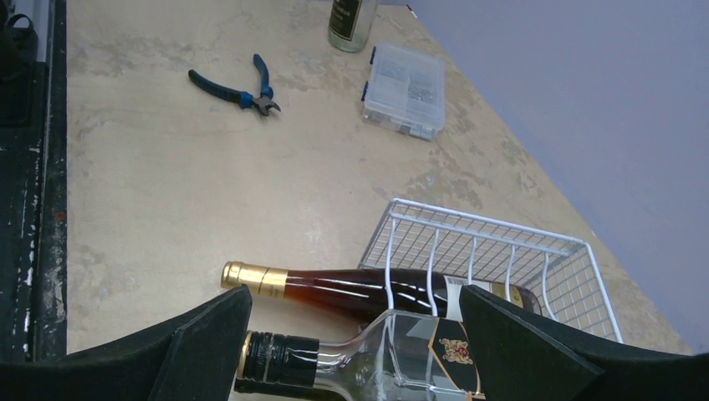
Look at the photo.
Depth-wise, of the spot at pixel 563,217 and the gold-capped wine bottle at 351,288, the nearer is the gold-capped wine bottle at 351,288.
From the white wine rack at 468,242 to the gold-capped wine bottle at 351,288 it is 0.127 meters.
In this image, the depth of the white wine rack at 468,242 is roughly 0.369 meters.
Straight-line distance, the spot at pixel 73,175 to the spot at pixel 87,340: 0.202 meters.
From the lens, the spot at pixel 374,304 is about 0.351 meters away.
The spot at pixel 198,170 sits 0.467 meters from the camera.
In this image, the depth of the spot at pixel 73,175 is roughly 0.420 meters.
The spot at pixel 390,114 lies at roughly 0.581 meters from the camera.
